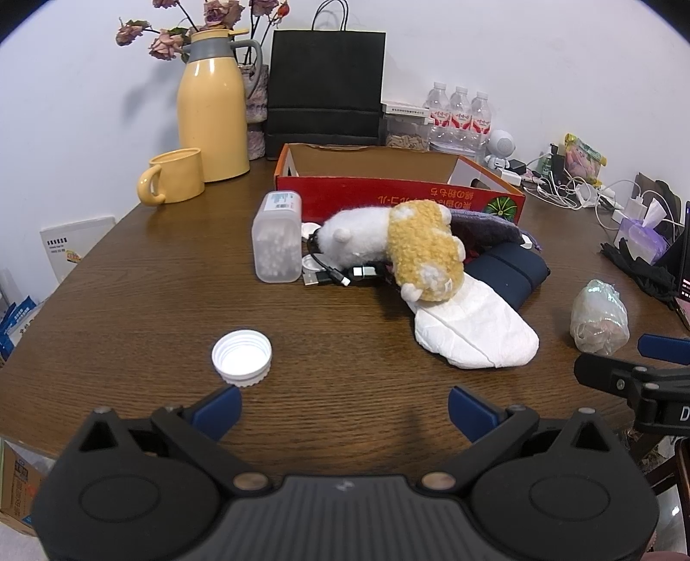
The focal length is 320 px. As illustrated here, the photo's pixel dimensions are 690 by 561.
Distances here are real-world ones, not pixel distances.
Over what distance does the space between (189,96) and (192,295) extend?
16.65 inches

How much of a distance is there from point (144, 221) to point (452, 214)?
430mm

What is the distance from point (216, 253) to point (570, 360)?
0.377 meters

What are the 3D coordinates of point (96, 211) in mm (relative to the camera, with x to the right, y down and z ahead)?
(-829, -332, 783)

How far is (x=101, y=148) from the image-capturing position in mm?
662

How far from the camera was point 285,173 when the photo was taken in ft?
1.287

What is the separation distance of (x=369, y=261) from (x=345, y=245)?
0.026m

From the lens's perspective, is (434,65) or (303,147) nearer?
(303,147)

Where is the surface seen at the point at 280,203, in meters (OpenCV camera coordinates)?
(-0.061, -0.099, 0.280)

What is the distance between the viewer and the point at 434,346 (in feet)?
0.760

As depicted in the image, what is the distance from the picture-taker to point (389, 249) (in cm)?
25.5

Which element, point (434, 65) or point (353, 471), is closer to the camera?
point (353, 471)

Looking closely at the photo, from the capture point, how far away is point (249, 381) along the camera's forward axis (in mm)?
201

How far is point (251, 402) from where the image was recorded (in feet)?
0.636

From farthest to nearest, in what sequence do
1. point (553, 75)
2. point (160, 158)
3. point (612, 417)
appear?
point (553, 75) → point (160, 158) → point (612, 417)

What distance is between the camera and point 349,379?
21.5cm

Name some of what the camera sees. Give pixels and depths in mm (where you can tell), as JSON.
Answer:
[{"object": "crumpled clear plastic bag", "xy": [600, 317]}, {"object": "black cable", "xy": [332, 274]}, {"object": "open red cardboard box", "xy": [401, 200]}, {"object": "dark blue pouch", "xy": [509, 272], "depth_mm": 283}, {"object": "yellow thermos", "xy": [214, 108], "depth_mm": 454}, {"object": "white cap", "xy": [242, 357], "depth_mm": 202}]

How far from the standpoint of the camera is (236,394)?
13.3 cm
